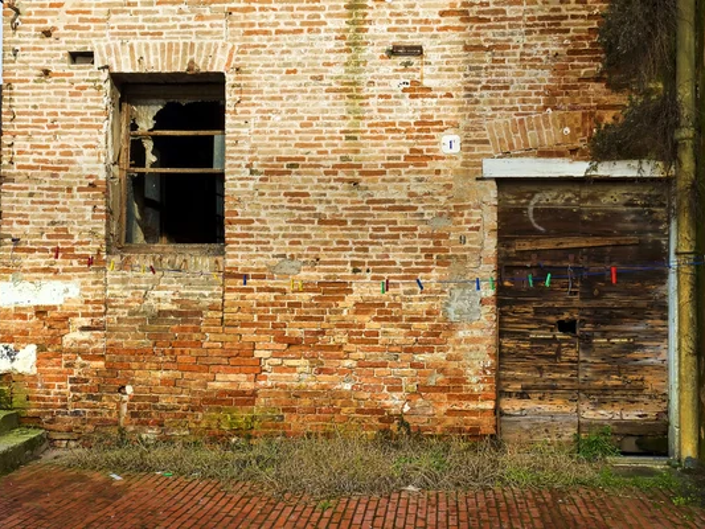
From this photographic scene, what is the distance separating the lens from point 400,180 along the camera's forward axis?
564cm

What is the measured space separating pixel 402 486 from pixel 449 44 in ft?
13.3

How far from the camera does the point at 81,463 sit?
5296mm

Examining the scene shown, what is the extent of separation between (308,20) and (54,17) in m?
2.57

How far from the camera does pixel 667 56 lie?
542 centimetres

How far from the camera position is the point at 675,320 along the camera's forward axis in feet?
18.1

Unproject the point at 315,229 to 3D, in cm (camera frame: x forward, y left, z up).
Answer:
(567, 36, 34)

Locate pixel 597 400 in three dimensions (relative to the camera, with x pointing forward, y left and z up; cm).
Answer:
(565, -236, -131)

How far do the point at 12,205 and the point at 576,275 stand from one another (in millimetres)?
5627

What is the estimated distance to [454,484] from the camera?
4853 mm

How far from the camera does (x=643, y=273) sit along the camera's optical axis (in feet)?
18.5

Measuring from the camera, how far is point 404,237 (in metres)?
5.63

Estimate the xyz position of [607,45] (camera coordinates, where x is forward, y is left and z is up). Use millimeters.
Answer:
(5465, -2380, 2042)

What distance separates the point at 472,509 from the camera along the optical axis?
14.5 ft

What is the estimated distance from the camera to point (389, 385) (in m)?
5.59

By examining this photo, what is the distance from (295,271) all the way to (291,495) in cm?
205

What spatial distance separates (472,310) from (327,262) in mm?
1473

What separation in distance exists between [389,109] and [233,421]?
3398 mm
